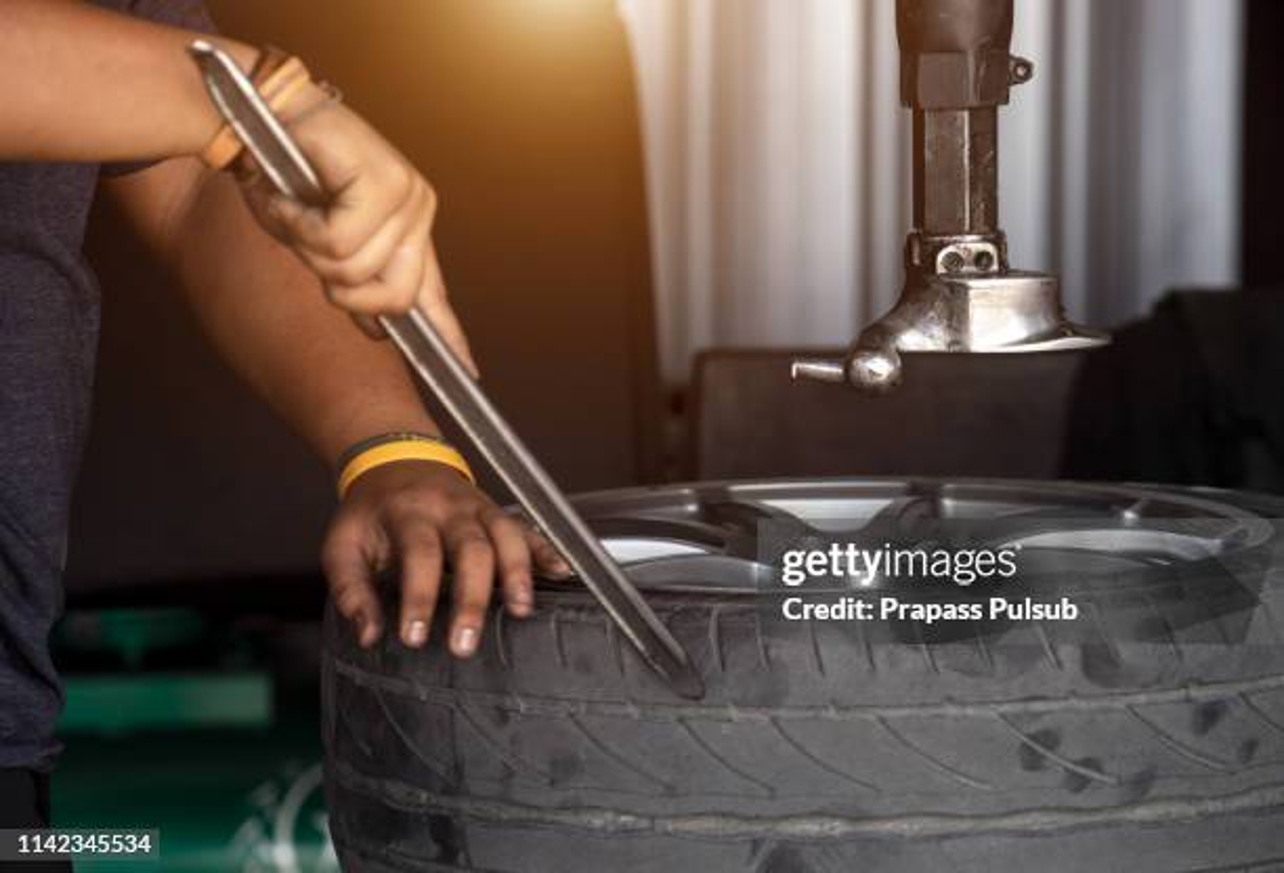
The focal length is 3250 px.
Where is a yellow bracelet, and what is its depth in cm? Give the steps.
Location: (403, 456)
Endpoints: (345, 466), (460, 454)
Span in the image = √((460 − 345)² + (466 − 454)²) = 116 px
True span ≈ 7.7 cm
Distance = focal length × true span / span in the image = 3250 × 7.7 / 116 = 215.7 cm
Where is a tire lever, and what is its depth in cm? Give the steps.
Location: (460, 393)
Endpoints: (196, 47), (693, 695)
Span in the image = √((693 − 196)² + (695 − 47)²) = 817 px
True span ≈ 42.3 cm
Distance = focal length × true span / span in the image = 3250 × 42.3 / 817 = 168.3 cm
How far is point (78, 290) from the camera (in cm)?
218.3
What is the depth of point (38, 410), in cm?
214.5
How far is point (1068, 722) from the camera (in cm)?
175.2
